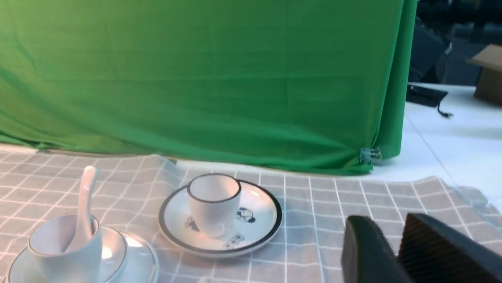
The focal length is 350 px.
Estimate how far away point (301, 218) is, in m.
0.574
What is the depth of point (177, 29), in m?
0.624
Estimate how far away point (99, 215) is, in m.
0.555
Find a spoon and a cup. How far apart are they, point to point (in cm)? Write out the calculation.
Spoon: at (82, 236), depth ≈ 41.5 cm
Cup: at (213, 190), depth ≈ 51.9 cm
Gap in the image plane ≈ 14.4 cm
Depth gap = 51.9 − 41.5 = 10.4 cm
Straight-line distance = √(gap in the image plane² + depth gap²) = √(14.4² + 10.4²) = 17.8 cm
